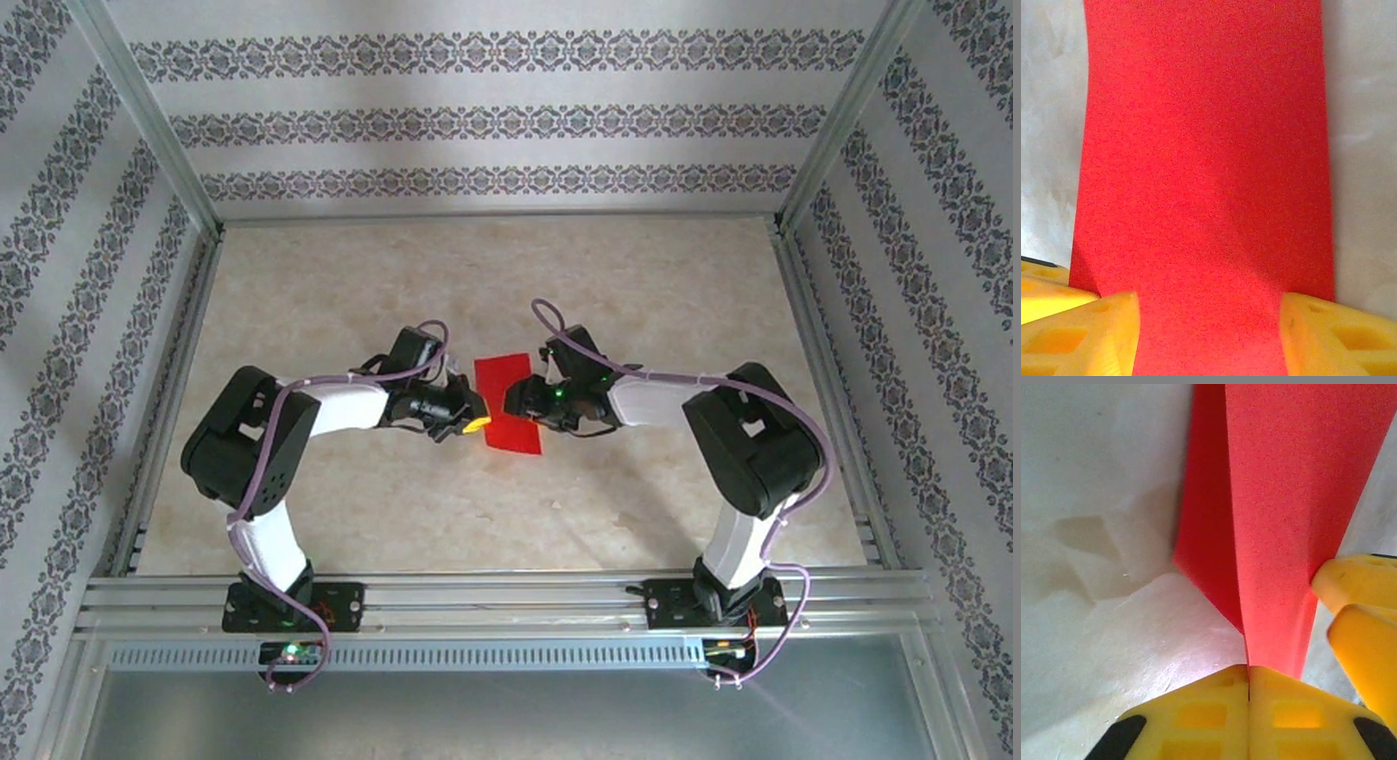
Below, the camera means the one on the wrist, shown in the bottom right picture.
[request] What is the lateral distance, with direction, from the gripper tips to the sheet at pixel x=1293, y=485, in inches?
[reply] Right by 0.5 inches.
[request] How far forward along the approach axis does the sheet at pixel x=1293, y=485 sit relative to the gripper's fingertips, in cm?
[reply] 3.7 centimetres.
